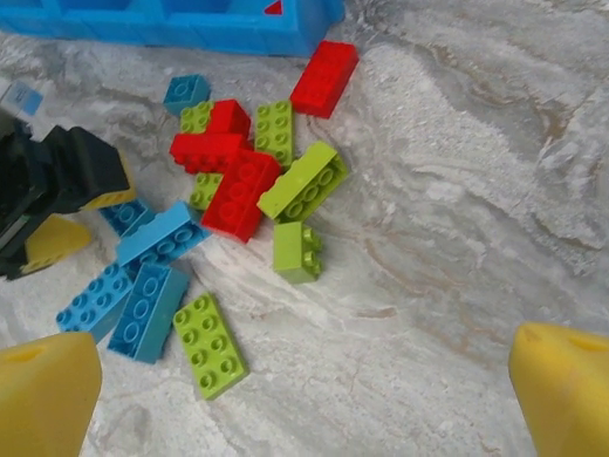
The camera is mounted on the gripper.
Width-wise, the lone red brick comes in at 3.6 centimetres.
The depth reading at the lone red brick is 36.6 centimetres.
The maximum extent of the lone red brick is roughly 6.7 centimetres.
